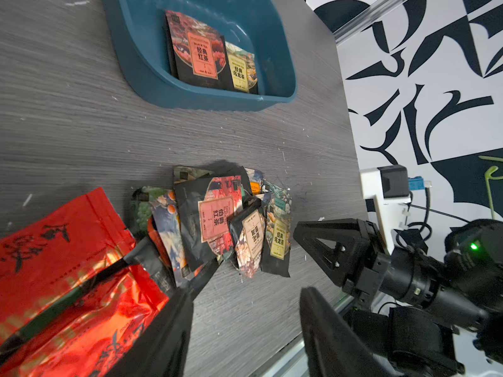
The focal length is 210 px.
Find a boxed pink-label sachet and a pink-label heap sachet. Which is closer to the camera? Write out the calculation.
Boxed pink-label sachet: pixel (203, 55), depth ~ 26.5 cm
Pink-label heap sachet: pixel (217, 216), depth ~ 22.2 cm
Compare the depths: 22.2 < 26.5
Answer: pink-label heap sachet
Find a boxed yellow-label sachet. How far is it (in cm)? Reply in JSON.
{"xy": [240, 70], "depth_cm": 32.7}
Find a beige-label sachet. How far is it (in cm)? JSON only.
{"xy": [256, 238], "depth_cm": 26.7}
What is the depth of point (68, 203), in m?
0.153
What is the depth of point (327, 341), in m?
0.061
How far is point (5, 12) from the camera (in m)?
0.162
